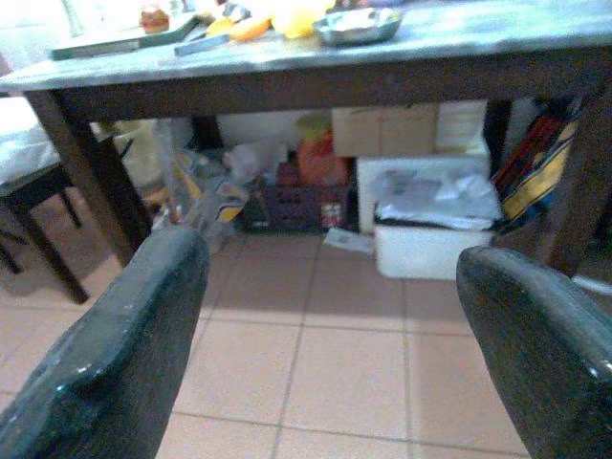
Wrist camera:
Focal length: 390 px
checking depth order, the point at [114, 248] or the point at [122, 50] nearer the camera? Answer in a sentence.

The point at [122, 50] is nearer.

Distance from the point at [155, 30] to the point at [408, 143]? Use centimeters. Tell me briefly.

Around 69.1 centimetres.

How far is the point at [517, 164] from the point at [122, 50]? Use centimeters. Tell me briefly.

Best guess: 115.0 centimetres.

